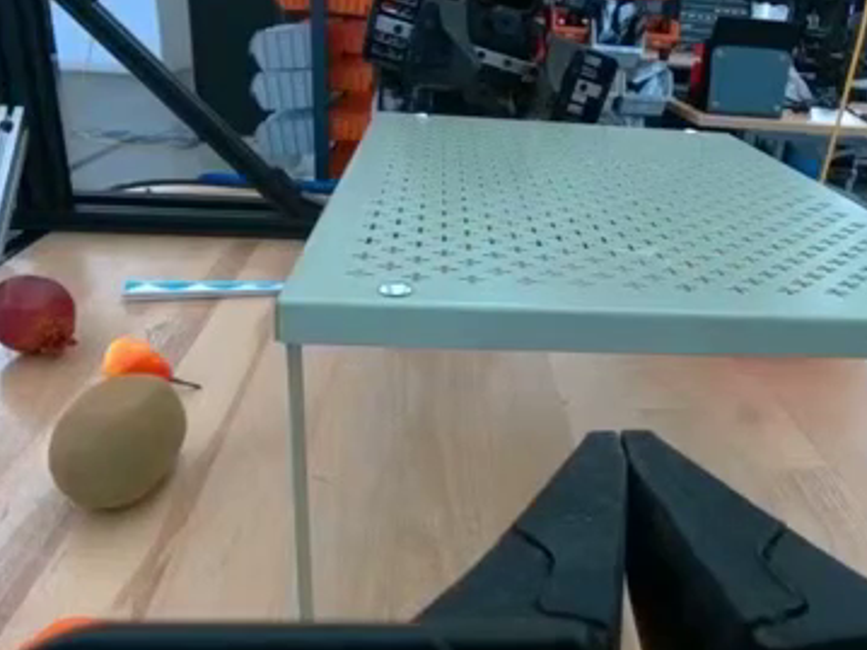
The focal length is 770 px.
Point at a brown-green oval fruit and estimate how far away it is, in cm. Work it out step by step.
Pixel: (119, 431)
Edges: (65, 493), (169, 389)
Size in the image = √((169 - 65)² + (493 - 389)²) = 147 px
Actual size ≈ 6.3 cm
Distance from the camera = focal length · actual size / size in the image = 770 · 6.3 / 147 = 33.0 cm
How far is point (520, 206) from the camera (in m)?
0.304
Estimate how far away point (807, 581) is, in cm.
6.2
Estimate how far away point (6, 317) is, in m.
0.458
